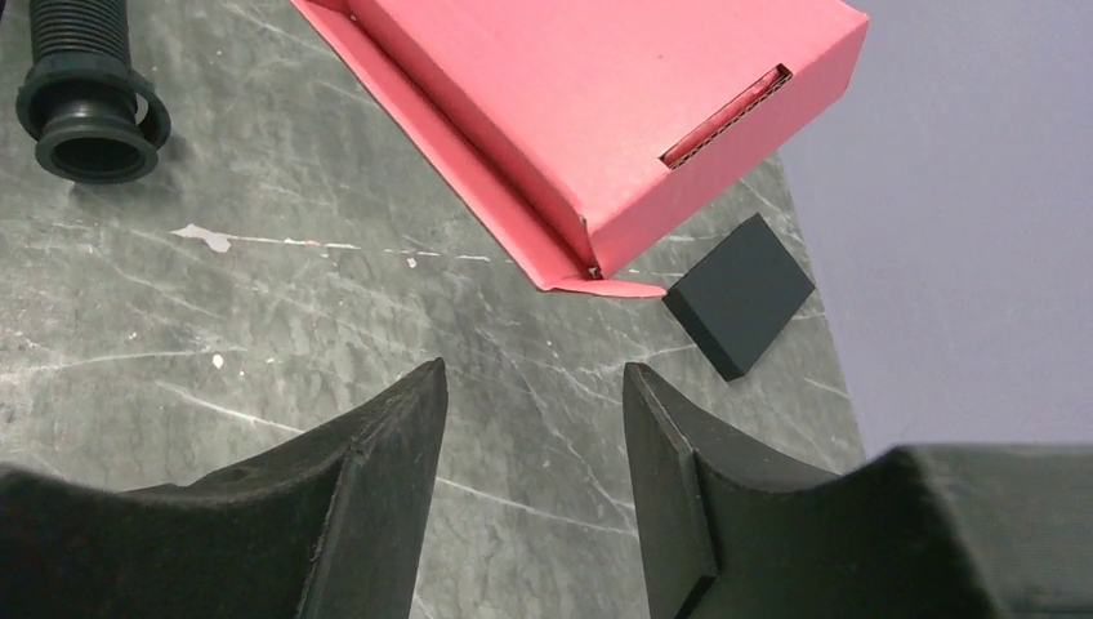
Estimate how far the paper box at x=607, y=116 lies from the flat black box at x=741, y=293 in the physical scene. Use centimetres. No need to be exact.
44 centimetres
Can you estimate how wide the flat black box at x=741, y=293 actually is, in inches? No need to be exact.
4 inches
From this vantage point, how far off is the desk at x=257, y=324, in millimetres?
355 millimetres
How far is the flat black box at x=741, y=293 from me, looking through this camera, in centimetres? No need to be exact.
53 centimetres
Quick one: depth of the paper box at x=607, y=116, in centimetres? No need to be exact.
12 centimetres
